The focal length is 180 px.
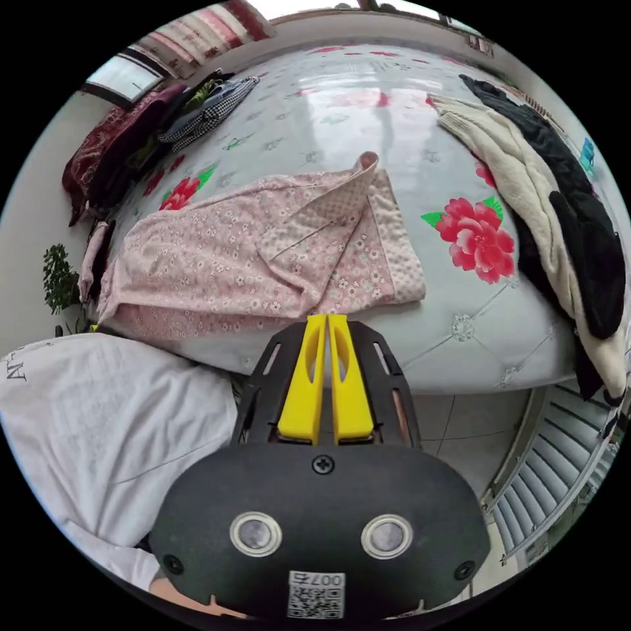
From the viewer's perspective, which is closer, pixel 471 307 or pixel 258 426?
pixel 258 426

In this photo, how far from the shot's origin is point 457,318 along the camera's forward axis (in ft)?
0.566

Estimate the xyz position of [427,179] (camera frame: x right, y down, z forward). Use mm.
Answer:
(154, -201, 185)

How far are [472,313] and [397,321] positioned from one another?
9.4 centimetres

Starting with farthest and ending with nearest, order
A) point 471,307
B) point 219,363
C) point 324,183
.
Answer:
1. point 219,363
2. point 324,183
3. point 471,307

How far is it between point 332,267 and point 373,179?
0.433 ft

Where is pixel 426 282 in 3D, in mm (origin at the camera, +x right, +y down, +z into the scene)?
(124, -45, 186)

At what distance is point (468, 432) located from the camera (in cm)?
73.7

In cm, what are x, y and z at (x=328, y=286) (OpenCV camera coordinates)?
(1.3, -4.1, 21.0)

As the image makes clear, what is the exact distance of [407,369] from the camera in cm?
18.9

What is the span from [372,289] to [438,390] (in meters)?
0.147

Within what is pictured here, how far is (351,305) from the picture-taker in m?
0.201

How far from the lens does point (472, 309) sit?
0.550ft

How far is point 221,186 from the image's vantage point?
271mm

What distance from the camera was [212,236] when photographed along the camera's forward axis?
248 mm

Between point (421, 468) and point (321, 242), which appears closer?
point (421, 468)

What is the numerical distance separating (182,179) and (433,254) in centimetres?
59.8

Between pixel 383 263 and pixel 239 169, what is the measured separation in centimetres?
32.7

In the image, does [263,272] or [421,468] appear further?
[263,272]

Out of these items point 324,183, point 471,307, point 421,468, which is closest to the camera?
point 421,468

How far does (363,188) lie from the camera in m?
0.186

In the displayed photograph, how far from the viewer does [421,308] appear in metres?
0.186

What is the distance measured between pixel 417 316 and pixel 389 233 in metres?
0.102
